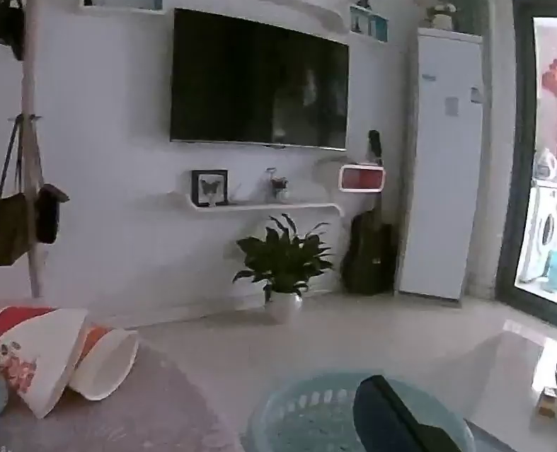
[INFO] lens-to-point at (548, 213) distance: 300 cm
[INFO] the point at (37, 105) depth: 148 cm
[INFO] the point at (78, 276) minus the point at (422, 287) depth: -91 cm
